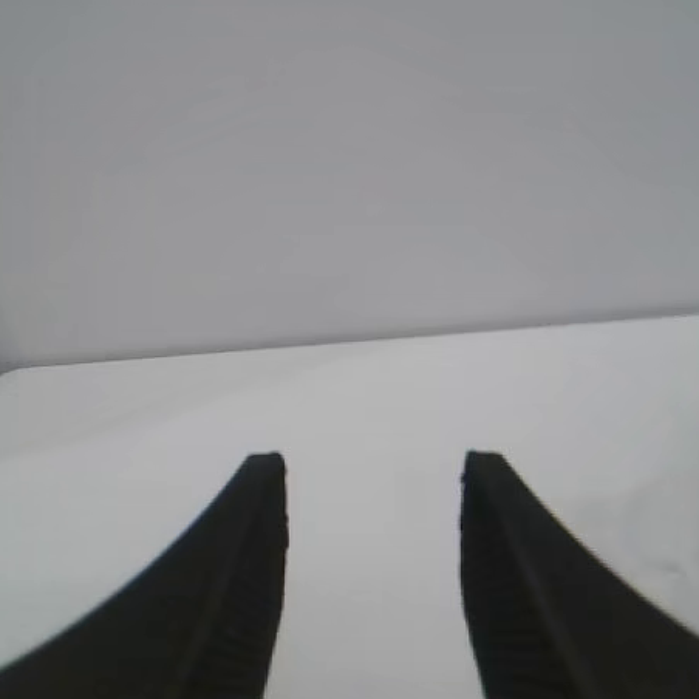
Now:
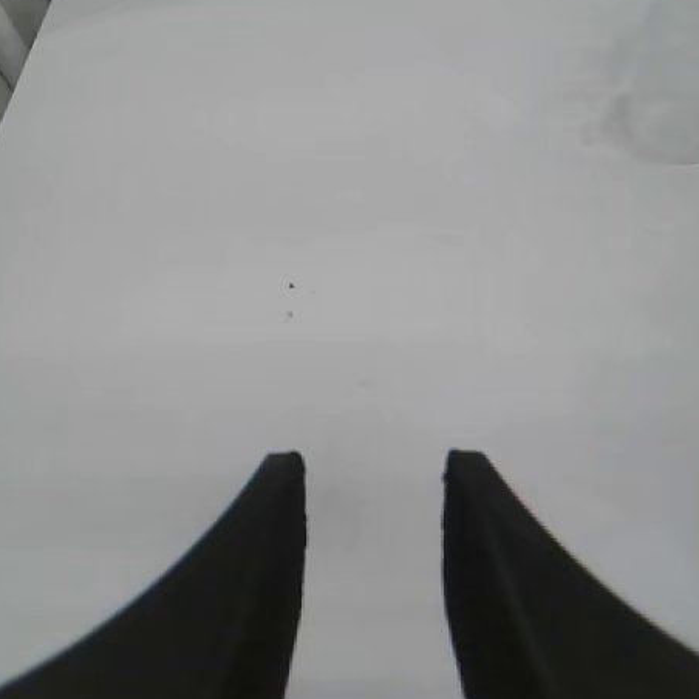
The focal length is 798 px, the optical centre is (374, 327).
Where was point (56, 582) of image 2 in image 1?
out of view
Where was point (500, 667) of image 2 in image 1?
on the gripper
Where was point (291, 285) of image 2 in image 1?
out of view
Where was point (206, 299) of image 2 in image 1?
out of view
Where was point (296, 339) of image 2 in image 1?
out of view
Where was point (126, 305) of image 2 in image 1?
out of view
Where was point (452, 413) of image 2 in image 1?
out of view
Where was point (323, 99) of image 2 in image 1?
hidden
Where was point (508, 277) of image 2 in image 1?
out of view
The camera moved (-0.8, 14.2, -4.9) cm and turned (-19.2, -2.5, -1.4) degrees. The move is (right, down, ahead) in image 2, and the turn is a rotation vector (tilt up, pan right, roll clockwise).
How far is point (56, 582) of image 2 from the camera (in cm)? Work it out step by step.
In image 1: out of view, so can't triangulate
Depth ≈ 36.7 cm
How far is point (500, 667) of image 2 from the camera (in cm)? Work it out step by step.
In image 1: it moves with the camera, so can't triangulate
Depth ≈ 8.2 cm
